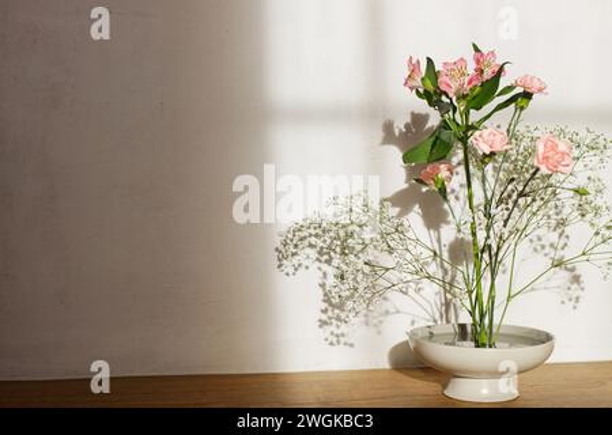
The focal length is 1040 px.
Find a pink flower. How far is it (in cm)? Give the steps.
Position in the image: (456, 78)
Endpoints: (453, 63), (459, 95)
Size in the image = √((459 − 453)² + (95 − 63)²) = 33 px
Real size ≈ 4.5 cm
Distance from the camera = focal length × real size / size in the image = 1040 × 4.5 / 33 = 141.8 cm
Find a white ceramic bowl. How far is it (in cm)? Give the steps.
Position in the image: (480, 360)
Endpoints: (415, 355), (543, 362)
Size in the image = √((543 − 415)² + (362 − 355)²) = 128 px
Real size ≈ 17.3 cm
Distance from the camera = focal length × real size / size in the image = 1040 × 17.3 / 128 = 140.6 cm
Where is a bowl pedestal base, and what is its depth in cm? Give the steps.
Position in the image: (483, 389)
Endpoints: (445, 389), (517, 389)
Size in the image = 517 − 445 = 72 px
Real size ≈ 9.9 cm
Distance from the camera = focal length × real size / size in the image = 1040 × 9.9 / 72 = 143.0 cm
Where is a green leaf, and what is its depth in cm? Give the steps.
Position in the image: (431, 147)
Endpoints: (404, 162), (453, 135)
Size in the image = √((453 − 404)² + (162 − 135)²) = 56 px
Real size ≈ 8.0 cm
Distance from the camera = focal length × real size / size in the image = 1040 × 8.0 / 56 = 148.6 cm
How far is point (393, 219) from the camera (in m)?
1.616
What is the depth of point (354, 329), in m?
1.615
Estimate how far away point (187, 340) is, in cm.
158.8
